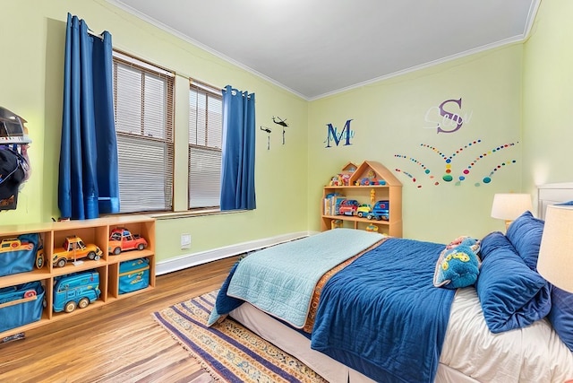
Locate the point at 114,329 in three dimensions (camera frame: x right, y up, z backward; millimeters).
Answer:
(-1212, -969, -1730)

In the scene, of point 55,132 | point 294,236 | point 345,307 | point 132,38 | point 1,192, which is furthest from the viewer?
point 294,236

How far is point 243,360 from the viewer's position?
1.47 m

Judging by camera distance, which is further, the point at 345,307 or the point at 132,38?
the point at 132,38

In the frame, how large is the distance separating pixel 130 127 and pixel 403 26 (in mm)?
3040

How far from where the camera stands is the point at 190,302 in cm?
213

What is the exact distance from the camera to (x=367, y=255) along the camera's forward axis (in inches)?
75.3

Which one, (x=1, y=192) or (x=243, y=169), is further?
(x=243, y=169)

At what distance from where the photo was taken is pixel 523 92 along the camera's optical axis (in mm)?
2709

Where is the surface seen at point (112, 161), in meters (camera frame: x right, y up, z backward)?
(-1.64, 0.29, -2.31)

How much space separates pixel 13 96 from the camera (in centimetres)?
187

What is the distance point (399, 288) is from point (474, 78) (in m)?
3.09

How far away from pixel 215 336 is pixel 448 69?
3.96 m

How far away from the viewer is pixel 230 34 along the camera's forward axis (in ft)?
9.14

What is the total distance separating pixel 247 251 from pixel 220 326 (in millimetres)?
1851

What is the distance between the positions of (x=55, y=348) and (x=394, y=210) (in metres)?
3.58

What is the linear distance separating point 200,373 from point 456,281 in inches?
57.2

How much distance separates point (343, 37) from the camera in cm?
278

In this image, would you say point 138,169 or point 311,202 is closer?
point 138,169

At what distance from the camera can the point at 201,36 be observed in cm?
284

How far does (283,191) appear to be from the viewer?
421 cm

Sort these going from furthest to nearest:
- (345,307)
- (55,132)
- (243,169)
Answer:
(243,169) > (55,132) > (345,307)

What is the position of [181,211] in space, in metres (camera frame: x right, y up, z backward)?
(-1.26, -0.24, -2.94)
